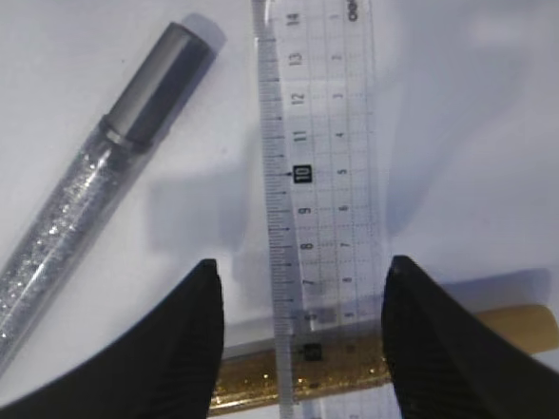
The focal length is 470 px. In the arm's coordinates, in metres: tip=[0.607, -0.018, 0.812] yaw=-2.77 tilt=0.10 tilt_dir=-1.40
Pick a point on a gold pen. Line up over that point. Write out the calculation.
Gold pen: at (356, 366)
Going straight down, the gripper lands at: (299, 244)
Error right in the image ≈ 0.016 m
Error up in the image ≈ -0.032 m
Image right, in the arm's axes = (cos(yaw), sin(yaw)) = (cos(-2.77), sin(-2.77)) = (-0.932, -0.363)
Image up, in the arm's axes = (-sin(yaw), cos(yaw)) = (0.363, -0.932)
Move = error right * image right + error up * image up = 0.016 * (-0.932, -0.363) + (-0.032) * (0.363, -0.932) = (-0.027, 0.024) m
Goal = tip + move = (0.607, -0.018) + (-0.027, 0.024) = (0.580, 0.006) m
Distance to move = sqrt((-0.027)^2 + 0.024^2) = 0.036 m
Already lined up (within 0.02 m)? 0.036 >= 0.02, so no
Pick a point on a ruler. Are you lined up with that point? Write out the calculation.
Ruler: at (318, 153)
Going straight down, the gripper lands at: (299, 244)
Error right in the image ≈ 0.005 m
Error up in the image ≈ 0.027 m
Image right, in the arm's axes = (cos(yaw), sin(yaw)) = (cos(-2.77), sin(-2.77)) = (-0.932, -0.363)
Image up, in the arm's axes = (-sin(yaw), cos(yaw)) = (0.363, -0.932)
Move = error right * image right + error up * image up = 0.005 * (-0.932, -0.363) + 0.027 * (0.363, -0.932) = (0.005, -0.027) m
Goal = tip + move = (0.607, -0.018) + (0.005, -0.027) = (0.612, -0.045) m
Distance to move = sqrt(0.005^2 + (-0.027)^2) = 0.027 m
Lined up (within 0.02 m)? 0.027 >= 0.02, so no
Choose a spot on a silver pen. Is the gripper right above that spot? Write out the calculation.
Silver pen: at (96, 192)
Going straight down, the gripper lands at: (299, 244)
Error right in the image ≈ -0.052 m
Error up in the image ≈ 0.020 m
Image right, in the arm's axes = (cos(yaw), sin(yaw)) = (cos(-2.77), sin(-2.77)) = (-0.932, -0.363)
Image up, in the arm's axes = (-sin(yaw), cos(yaw)) = (0.363, -0.932)
Move = error right * image right + error up * image up = -0.052 * (-0.932, -0.363) + 0.020 * (0.363, -0.932) = (0.056, 0.000) m
Goal = tip + move = (0.607, -0.018) + (0.056, 0.000) = (0.663, -0.018) m
Distance to move = sqrt(0.056^2 + 0.000^2) = 0.056 m
Lined up (within 0.02 m)? 0.056 >= 0.02, so no
